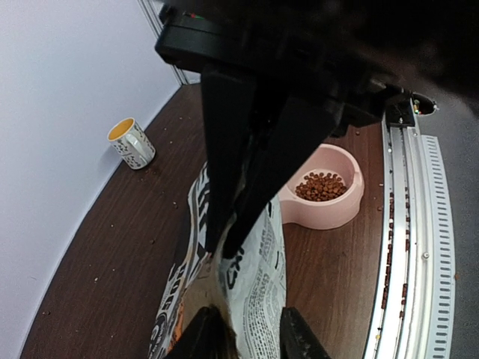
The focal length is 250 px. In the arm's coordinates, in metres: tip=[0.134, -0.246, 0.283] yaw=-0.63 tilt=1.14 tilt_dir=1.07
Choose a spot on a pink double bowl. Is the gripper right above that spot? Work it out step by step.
Pink double bowl: at (328, 215)
Where the gripper would land: (302, 348)
Offset right in the image ≈ 0.061 m
Offset up in the image ≈ 0.192 m
Image right, in the arm's axes = (cos(yaw), sin(yaw)) = (cos(-0.63), sin(-0.63)) = (0.808, -0.589)
Image up, in the arm's axes = (-sin(yaw), cos(yaw)) = (0.589, 0.808)
Move = offset right * image right + offset up * image up = 0.061 * (0.808, -0.589) + 0.192 * (0.589, 0.808) = (0.162, 0.119) m
Goal = tip + move = (0.134, -0.246) + (0.162, 0.119) = (0.296, -0.127) m
Length of the move = sqrt(0.162^2 + 0.119^2) = 0.201 m
Lined up (within 0.02 m)? 0.201 >= 0.02, so no
